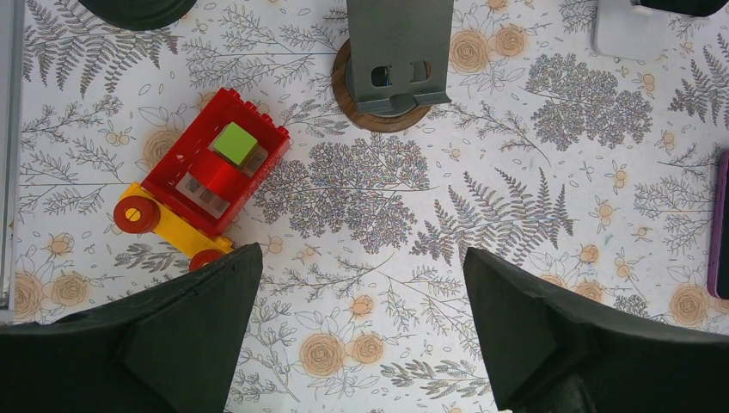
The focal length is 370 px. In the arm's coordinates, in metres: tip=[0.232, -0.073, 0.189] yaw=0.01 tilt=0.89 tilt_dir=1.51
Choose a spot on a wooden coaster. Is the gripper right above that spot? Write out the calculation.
Wooden coaster: pixel (378, 124)
Where the gripper would land: (344, 233)
Gap right in the image ≈ 0.029 m
Gap up in the image ≈ 0.096 m
Image right, in the arm's axes = (cos(yaw), sin(yaw)) = (cos(0.01), sin(0.01)) = (1.000, 0.010)
Image up, in the arm's axes = (-sin(yaw), cos(yaw)) = (-0.010, 1.000)
Move = gap right * image right + gap up * image up = 0.029 * (1.000, 0.010) + 0.096 * (-0.010, 1.000) = (0.028, 0.096) m
Target = tip + move = (0.232, -0.073) + (0.028, 0.096) = (0.260, 0.023) m
Length of the move = sqrt(0.028^2 + 0.096^2) = 0.100 m
Lined up (within 0.02 m)? 0.100 >= 0.02, so no
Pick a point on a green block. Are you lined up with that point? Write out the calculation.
Green block: pixel (234, 144)
Where the gripper would land: (344, 233)
Gap right in the image ≈ -0.088 m
Gap up in the image ≈ 0.071 m
Image right, in the arm's axes = (cos(yaw), sin(yaw)) = (cos(0.01), sin(0.01)) = (1.000, 0.010)
Image up, in the arm's axes = (-sin(yaw), cos(yaw)) = (-0.010, 1.000)
Move = gap right * image right + gap up * image up = -0.088 * (1.000, 0.010) + 0.071 * (-0.010, 1.000) = (-0.089, 0.070) m
Target = tip + move = (0.232, -0.073) + (-0.089, 0.070) = (0.143, -0.003) m
Length of the move = sqrt((-0.089)^2 + 0.070^2) = 0.113 m
Lined up (within 0.02 m)? 0.113 >= 0.02, so no
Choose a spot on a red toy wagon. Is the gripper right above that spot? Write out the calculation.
Red toy wagon: pixel (188, 200)
Where the gripper would land: (344, 233)
Gap right in the image ≈ -0.129 m
Gap up in the image ≈ 0.027 m
Image right, in the arm's axes = (cos(yaw), sin(yaw)) = (cos(0.01), sin(0.01)) = (1.000, 0.010)
Image up, in the arm's axes = (-sin(yaw), cos(yaw)) = (-0.010, 1.000)
Move = gap right * image right + gap up * image up = -0.129 * (1.000, 0.010) + 0.027 * (-0.010, 1.000) = (-0.129, 0.026) m
Target = tip + move = (0.232, -0.073) + (-0.129, 0.026) = (0.103, -0.047) m
Length of the move = sqrt((-0.129)^2 + 0.026^2) = 0.132 m
Lined up (within 0.02 m)? 0.132 >= 0.02, so no
